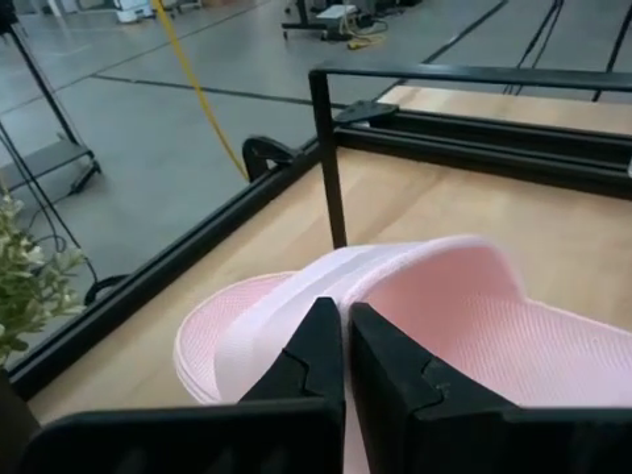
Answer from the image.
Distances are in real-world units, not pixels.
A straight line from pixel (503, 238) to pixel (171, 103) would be 3346 millimeters long.
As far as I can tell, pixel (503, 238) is 340 millimeters from the camera.
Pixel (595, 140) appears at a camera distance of 391 millimeters.
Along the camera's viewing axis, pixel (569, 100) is 500 millimeters out.
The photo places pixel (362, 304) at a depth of 102 millimeters.
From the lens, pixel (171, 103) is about 3262 millimeters away.
